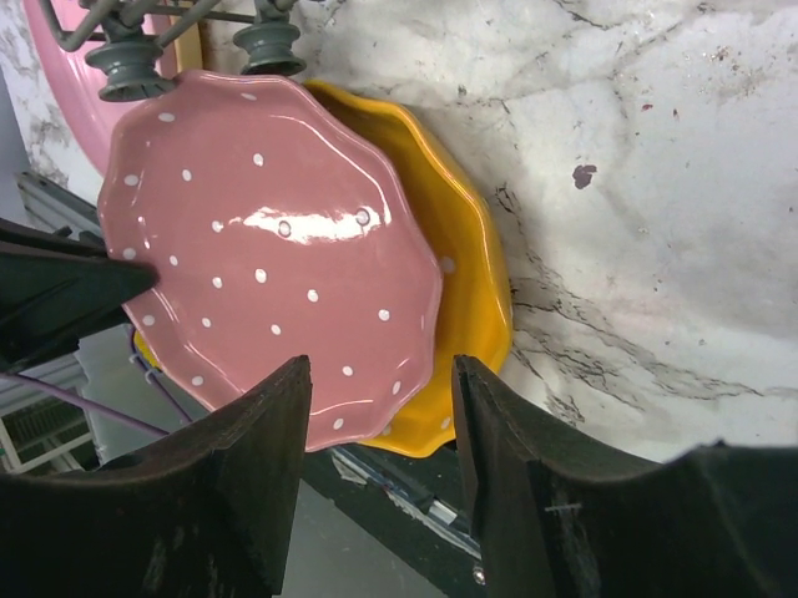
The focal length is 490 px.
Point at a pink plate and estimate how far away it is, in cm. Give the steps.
Pixel: (272, 223)
Edge pixels: (182, 74), (354, 439)
Apparent size = sqrt((354 - 182)^2 + (439 - 74)^2) = 403 px
Real size ≈ 19.1 cm
Distance from the camera = focal length * real size / apparent size = 490 * 19.1 / 403 = 23.2 cm
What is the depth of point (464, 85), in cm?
19.7
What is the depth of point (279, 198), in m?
0.239
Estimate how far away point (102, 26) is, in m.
0.181
